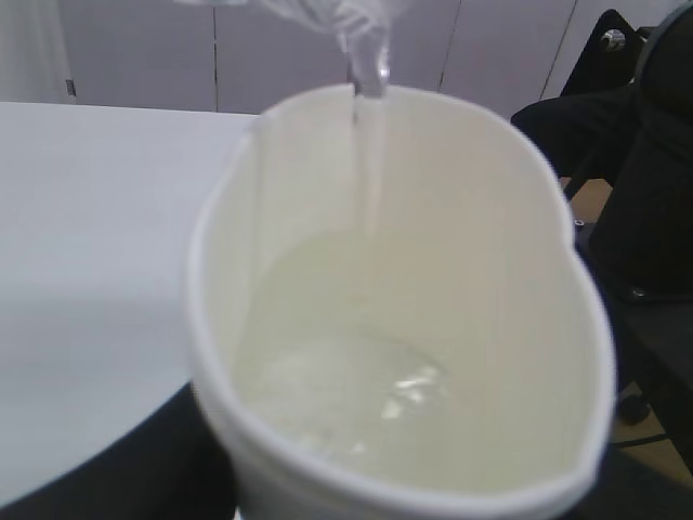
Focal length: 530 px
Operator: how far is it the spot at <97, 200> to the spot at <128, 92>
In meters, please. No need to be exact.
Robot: It's about 1.23 m.
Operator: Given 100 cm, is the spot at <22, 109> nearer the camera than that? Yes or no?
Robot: Yes.
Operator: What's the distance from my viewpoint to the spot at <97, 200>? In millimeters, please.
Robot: The spot at <97, 200> sits about 393 mm away.
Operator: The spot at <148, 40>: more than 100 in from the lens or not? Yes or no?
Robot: No.
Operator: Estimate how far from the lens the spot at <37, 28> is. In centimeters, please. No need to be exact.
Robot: It's 121 cm away.
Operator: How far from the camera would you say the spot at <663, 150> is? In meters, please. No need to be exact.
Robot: Maybe 0.29 m.
